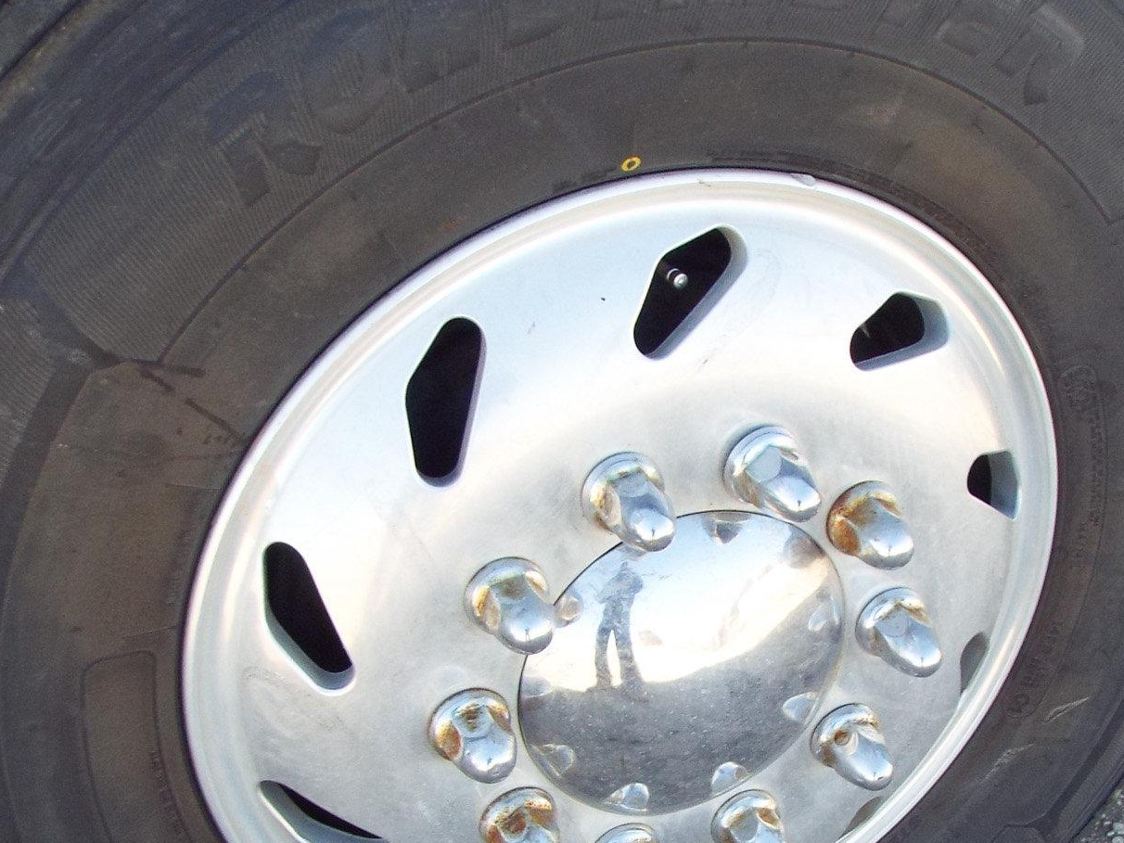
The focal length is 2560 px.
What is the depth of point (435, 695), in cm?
153.7
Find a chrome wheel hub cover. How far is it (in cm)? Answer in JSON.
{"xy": [623, 577], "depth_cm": 155.2}
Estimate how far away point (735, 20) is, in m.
1.389
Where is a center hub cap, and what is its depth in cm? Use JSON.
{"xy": [685, 663], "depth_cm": 160.1}
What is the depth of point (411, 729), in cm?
154.6
